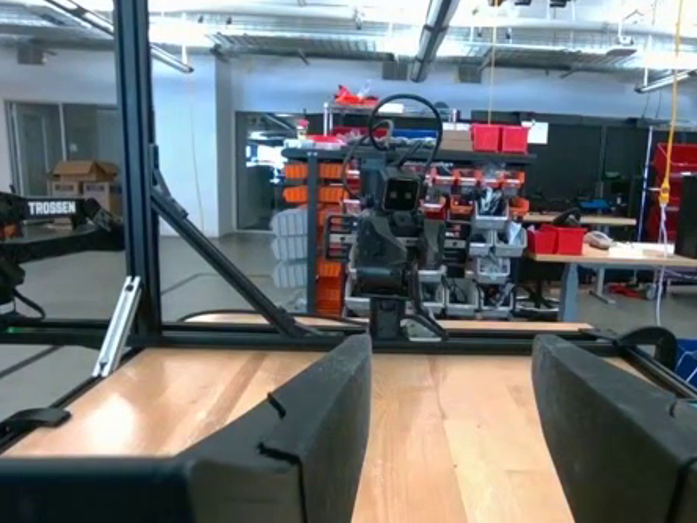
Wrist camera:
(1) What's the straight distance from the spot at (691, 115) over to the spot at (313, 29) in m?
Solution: 3.74
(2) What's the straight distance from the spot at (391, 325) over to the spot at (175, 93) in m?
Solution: 5.23
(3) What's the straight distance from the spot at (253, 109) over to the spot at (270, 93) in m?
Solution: 0.24
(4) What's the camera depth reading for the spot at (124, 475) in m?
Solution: 0.04
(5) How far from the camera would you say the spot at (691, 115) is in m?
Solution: 4.66
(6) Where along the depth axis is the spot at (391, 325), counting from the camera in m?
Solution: 0.76
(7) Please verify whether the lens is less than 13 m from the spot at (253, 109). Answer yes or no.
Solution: yes
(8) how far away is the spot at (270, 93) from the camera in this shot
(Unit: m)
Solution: 5.32
